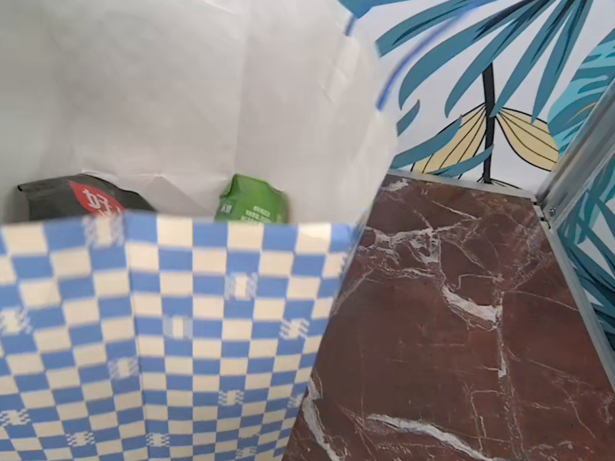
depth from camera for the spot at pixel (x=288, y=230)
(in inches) Estimated at 6.3 in.
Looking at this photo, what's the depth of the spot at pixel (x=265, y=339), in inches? Roughly 7.8 in from the viewpoint.
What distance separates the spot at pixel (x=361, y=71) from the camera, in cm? I'd estimate 27.7 cm.
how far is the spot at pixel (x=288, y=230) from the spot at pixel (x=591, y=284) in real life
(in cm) Roughly 61.2 cm.
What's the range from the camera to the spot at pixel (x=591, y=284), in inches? Maybe 25.2 in.
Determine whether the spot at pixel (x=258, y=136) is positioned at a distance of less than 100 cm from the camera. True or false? True.
